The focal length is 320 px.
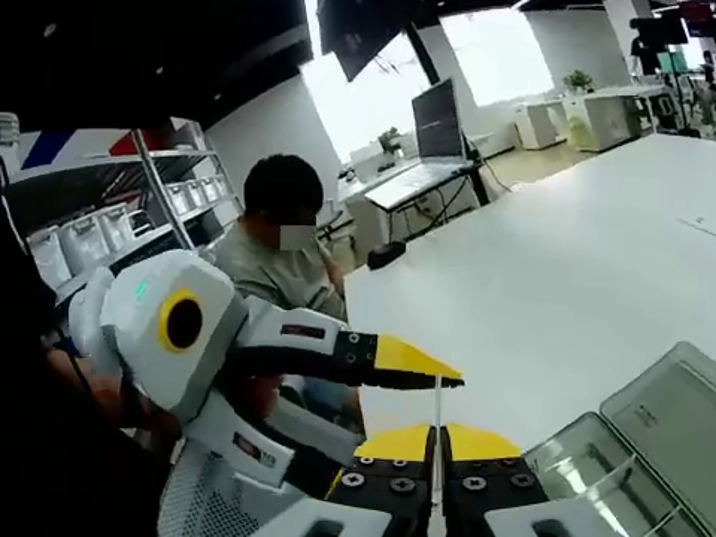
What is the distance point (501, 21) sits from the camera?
3.600 m

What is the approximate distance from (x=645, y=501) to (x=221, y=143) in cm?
537.8

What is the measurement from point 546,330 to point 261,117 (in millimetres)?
4919

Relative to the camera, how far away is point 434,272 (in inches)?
23.06

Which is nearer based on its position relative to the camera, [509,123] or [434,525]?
[434,525]

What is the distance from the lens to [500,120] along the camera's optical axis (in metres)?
4.200

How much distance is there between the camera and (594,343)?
257 mm

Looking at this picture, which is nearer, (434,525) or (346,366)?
(346,366)

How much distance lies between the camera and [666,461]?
107 millimetres

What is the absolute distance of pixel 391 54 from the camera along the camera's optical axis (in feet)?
12.707

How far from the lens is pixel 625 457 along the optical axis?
129mm

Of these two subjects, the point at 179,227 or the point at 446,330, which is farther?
the point at 179,227

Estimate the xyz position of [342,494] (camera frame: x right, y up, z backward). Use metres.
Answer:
(-0.007, -0.052, -0.060)

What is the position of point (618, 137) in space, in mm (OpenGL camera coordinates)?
(3199, 1791, -2757)

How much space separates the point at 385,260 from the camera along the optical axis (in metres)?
0.734

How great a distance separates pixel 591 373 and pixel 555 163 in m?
3.829

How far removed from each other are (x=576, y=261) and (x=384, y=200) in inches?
22.20

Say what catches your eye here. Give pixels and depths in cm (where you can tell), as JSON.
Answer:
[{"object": "thin clear divider", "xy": [437, 413]}, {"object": "person", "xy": [284, 264], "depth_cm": 95.3}]
